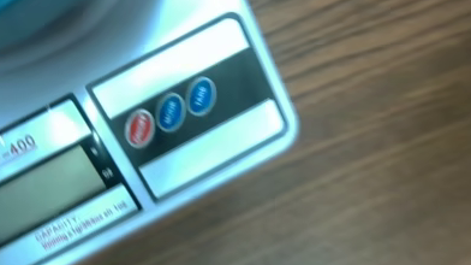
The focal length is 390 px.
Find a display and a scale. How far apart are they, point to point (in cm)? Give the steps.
Display: pixel (29, 200), depth: about 15.9 cm
Scale: pixel (53, 141), depth: about 15.5 cm
Gap across the image: about 2.6 cm
Depth gap = 15.9 - 15.5 = 0.4 cm
Distance = sqrt(gap across the image^2 + depth gap^2) = sqrt(2.6^2 + 0.4^2) = 2.6 cm
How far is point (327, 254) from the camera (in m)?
0.199
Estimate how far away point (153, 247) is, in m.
0.187
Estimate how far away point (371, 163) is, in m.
0.196
